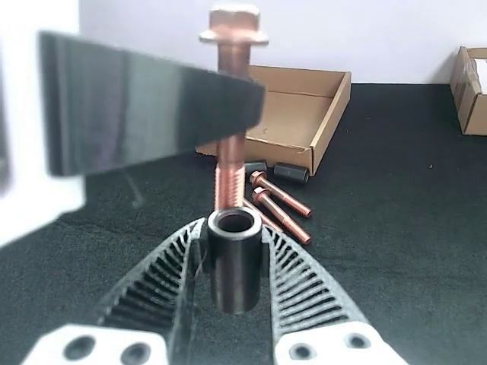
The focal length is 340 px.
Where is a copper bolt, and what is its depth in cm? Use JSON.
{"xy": [261, 195], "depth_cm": 35.9}
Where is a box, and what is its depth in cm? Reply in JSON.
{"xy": [470, 102], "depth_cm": 37.5}
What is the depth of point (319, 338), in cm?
7.7
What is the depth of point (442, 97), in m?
0.46
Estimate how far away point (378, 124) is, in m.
0.45
